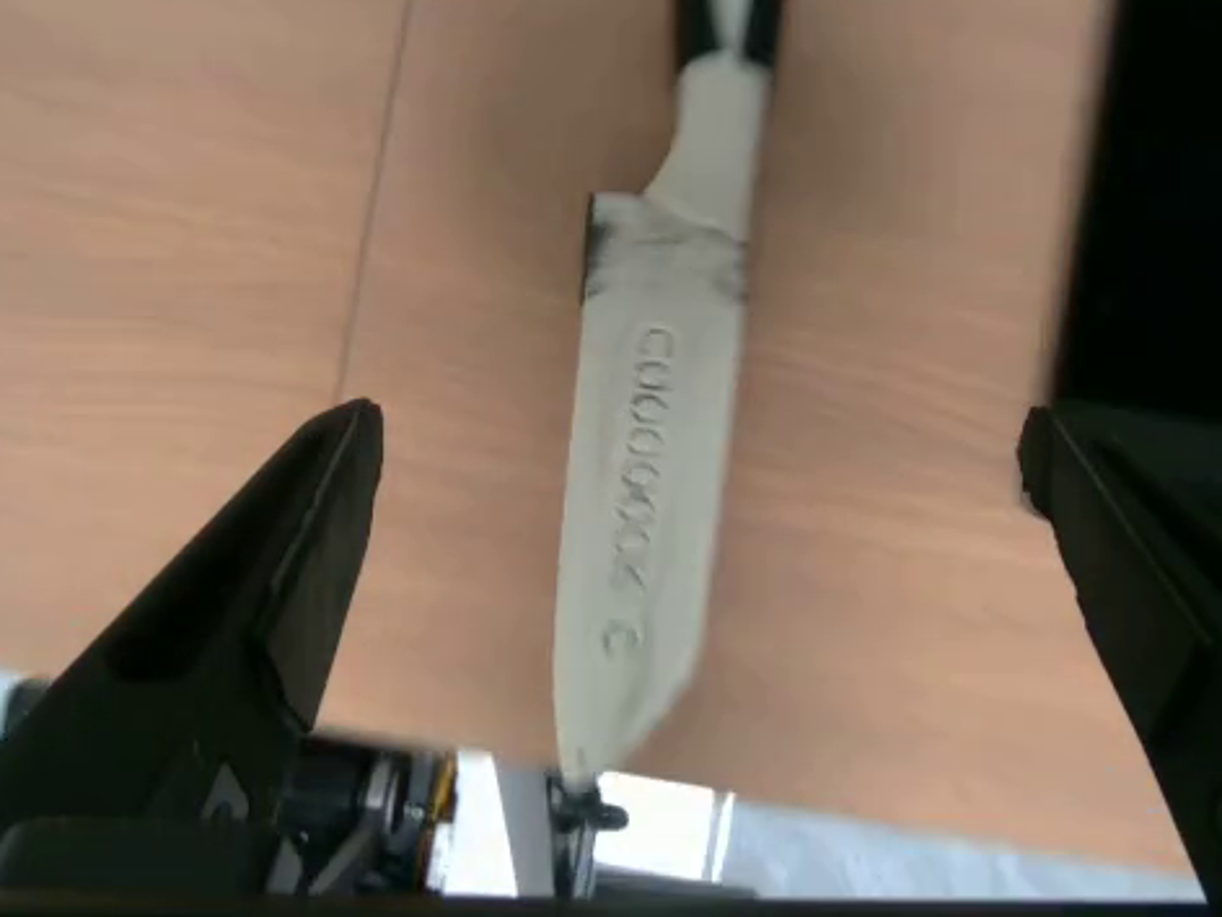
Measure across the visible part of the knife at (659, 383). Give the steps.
Physical size ≈ 4.5 cm
Opposite edges: (579, 374), (733, 393)
Size in the image = sqrt((733 - 579)^2 + (393 - 374)^2) = 155 px
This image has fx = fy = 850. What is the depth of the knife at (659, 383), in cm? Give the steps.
Depth = focal length * physical size / size in the image = 850 * 4.5 / 155 = 24.7 cm
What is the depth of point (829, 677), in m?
0.258
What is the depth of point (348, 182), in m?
0.253
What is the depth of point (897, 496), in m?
0.257
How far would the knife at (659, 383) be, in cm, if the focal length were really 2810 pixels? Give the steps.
Depth = focal length * physical size / size in the image = 2810 * 4.5 / 155 = 81.6 cm
